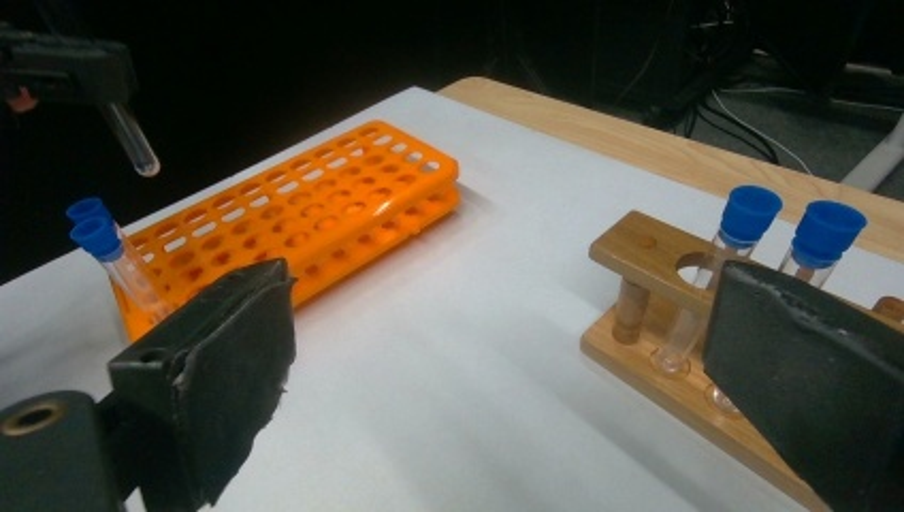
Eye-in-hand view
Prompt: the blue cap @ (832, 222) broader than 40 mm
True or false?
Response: False

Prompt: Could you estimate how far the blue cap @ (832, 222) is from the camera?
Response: Approx. 149 mm

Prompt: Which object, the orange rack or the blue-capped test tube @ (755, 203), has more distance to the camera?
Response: The orange rack

